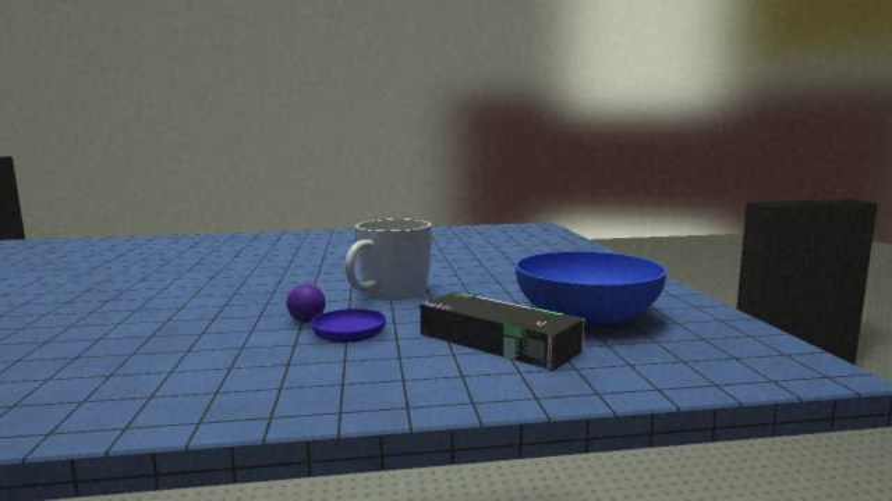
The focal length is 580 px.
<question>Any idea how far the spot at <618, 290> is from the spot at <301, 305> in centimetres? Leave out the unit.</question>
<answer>31</answer>
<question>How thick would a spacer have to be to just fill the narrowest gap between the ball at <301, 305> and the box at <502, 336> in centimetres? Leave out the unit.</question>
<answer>11</answer>
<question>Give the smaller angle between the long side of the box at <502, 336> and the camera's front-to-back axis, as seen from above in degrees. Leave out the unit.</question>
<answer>51</answer>
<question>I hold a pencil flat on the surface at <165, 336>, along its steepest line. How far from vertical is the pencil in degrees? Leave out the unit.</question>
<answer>90</answer>
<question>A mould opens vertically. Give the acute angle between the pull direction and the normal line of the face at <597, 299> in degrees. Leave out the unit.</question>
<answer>76</answer>
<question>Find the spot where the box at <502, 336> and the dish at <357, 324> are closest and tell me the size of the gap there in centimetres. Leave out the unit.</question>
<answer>4</answer>
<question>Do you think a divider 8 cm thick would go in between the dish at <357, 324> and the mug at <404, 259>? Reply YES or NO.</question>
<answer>NO</answer>
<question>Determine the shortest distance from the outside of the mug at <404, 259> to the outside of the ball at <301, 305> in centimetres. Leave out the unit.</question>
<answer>4</answer>
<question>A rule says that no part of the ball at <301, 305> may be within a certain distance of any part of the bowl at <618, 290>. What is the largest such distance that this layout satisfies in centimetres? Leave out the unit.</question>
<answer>20</answer>
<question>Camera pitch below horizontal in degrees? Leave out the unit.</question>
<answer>12</answer>
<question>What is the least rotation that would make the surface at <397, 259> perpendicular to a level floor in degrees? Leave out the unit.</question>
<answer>3</answer>
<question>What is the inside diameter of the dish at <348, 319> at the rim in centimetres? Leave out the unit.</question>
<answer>7</answer>
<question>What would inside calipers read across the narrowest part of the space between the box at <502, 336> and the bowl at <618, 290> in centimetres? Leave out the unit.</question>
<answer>2</answer>
